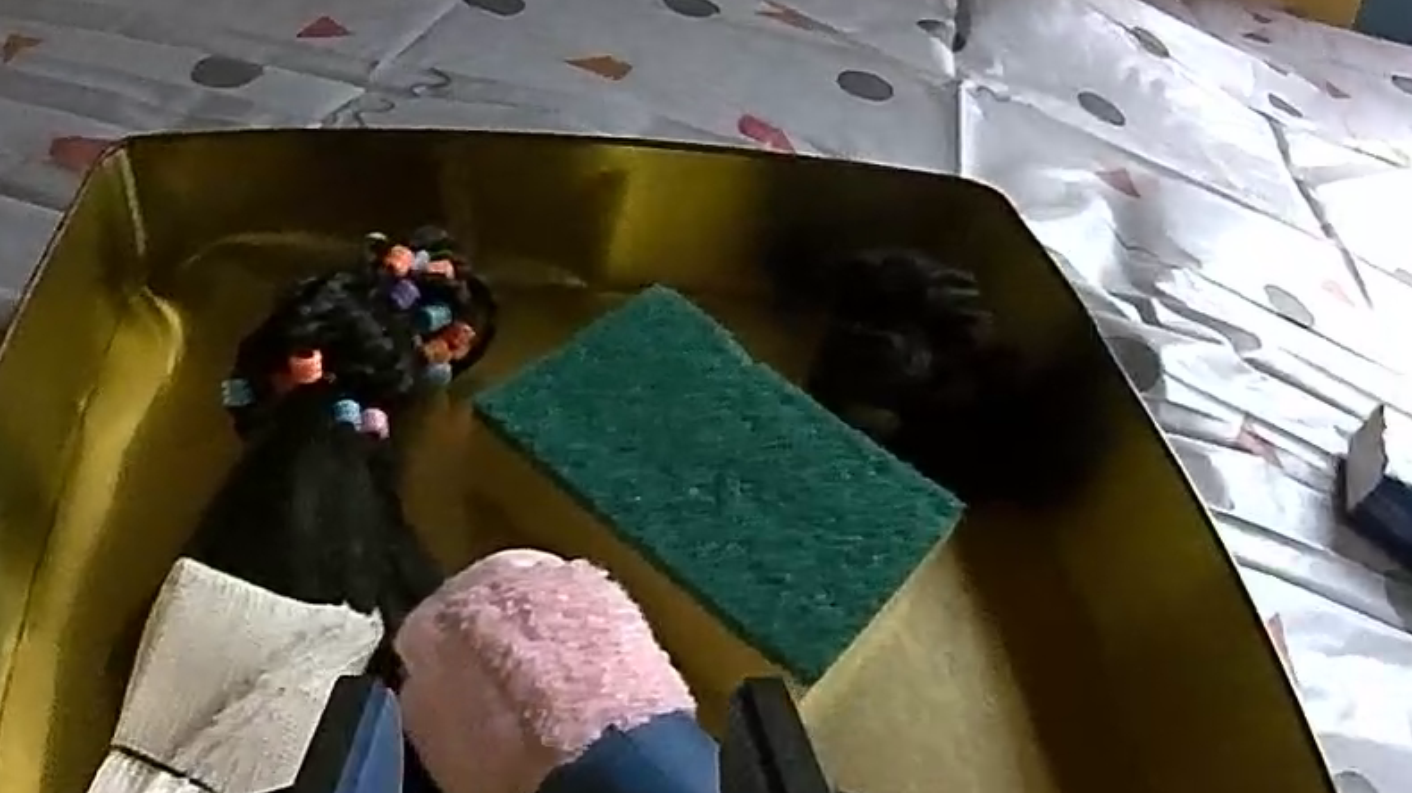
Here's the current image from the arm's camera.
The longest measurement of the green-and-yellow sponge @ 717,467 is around 0.098 m.
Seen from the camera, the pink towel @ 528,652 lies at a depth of 0.200 m.
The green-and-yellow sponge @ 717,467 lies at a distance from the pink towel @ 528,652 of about 0.072 m.
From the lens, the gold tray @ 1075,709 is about 0.252 m away.
